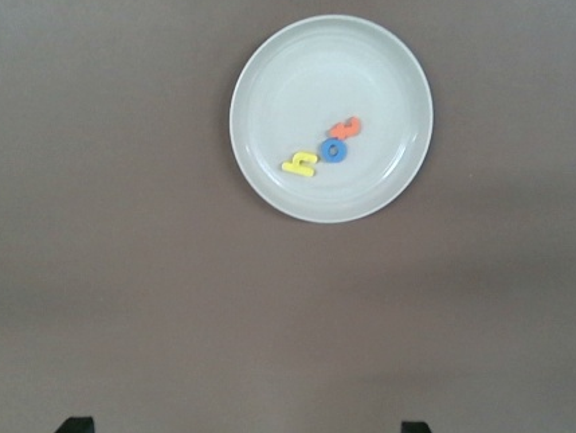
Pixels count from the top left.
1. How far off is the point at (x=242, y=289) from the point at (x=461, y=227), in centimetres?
25.1 cm
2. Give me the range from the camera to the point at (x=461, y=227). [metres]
0.565 m
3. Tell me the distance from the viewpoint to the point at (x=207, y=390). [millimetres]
618 mm
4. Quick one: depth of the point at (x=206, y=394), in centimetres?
61.9 cm
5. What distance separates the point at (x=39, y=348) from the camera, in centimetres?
60.2 cm
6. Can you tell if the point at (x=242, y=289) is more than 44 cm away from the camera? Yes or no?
yes
